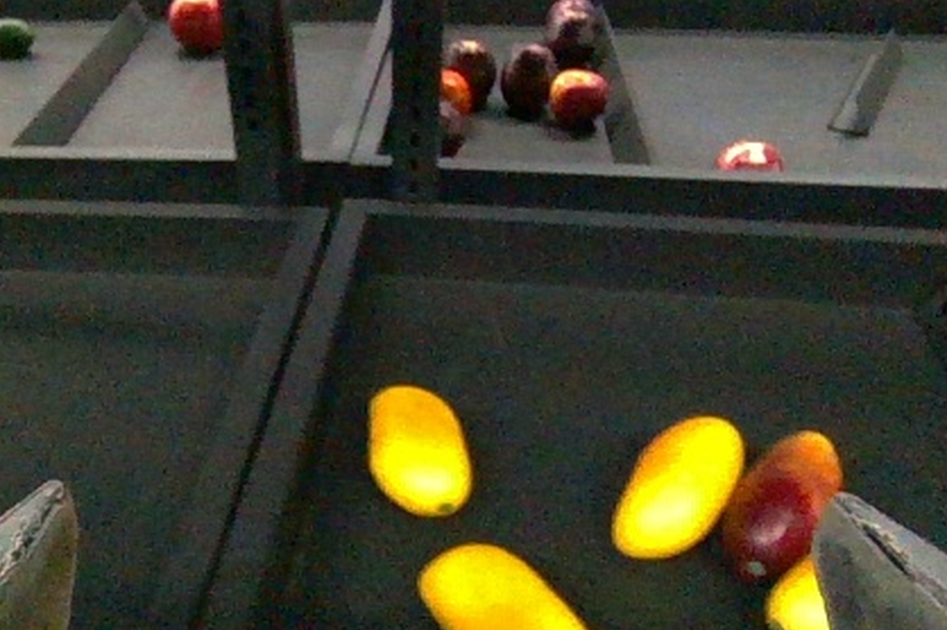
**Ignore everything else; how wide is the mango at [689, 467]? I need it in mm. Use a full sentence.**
Measured across, the mango at [689, 467] comes to 58 millimetres.

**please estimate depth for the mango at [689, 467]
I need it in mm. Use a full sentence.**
As far as I can tell, the mango at [689, 467] is 582 millimetres from the camera.

